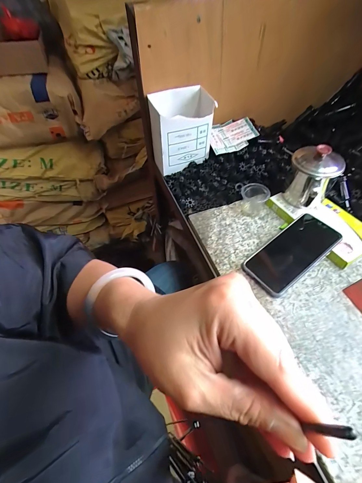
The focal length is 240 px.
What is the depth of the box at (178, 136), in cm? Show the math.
Edges: (181, 87), (181, 171)
Physical size across the view ≈ 18.0 cm
Size in pixels = 171 − 87 = 84 px
Depth = focal length × physical size ÷ size in pixels = 240 × 18.0 ÷ 84 = 51.4 cm
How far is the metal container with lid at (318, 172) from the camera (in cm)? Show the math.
Edges: (330, 147), (288, 204)
Physical size across the view ≈ 12.4 cm
Size in pixels = √((330 − 288)² + (204 − 147)²) = 71 px
Depth = focal length × physical size ÷ size in pixels = 240 × 12.4 ÷ 71 = 41.9 cm
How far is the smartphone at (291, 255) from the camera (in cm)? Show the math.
Edges: (257, 283), (324, 223)
Physical size across the view ≈ 14.5 cm
Size in pixels = √((324 − 257)² + (283 − 223)²) = 90 px
Depth = focal length × physical size ÷ size in pixels = 240 × 14.5 ÷ 90 = 38.7 cm
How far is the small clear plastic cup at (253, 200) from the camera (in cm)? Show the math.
Edges: (255, 183), (255, 216)
Physical size across the view ≈ 6.5 cm
Size in pixels = 216 − 183 = 33 px
Depth = focal length × physical size ÷ size in pixels = 240 × 6.5 ÷ 33 = 47.3 cm
